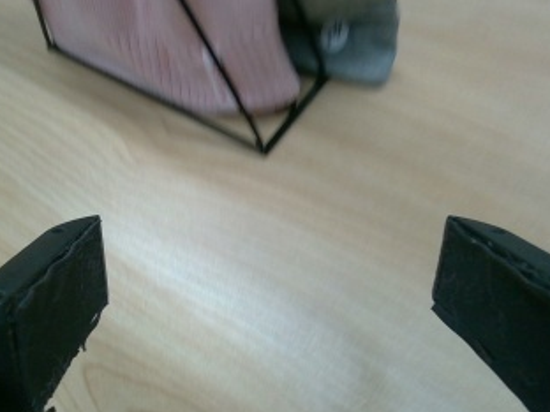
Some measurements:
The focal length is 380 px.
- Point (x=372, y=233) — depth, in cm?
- 17.6 cm
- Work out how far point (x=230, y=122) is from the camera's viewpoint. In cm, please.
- 21.8 cm
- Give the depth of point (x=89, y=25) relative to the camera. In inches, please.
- 8.2 in
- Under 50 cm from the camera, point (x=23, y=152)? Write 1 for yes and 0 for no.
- 1
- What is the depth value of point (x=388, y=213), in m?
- 0.181 m
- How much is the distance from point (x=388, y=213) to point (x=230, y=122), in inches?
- 3.9 in
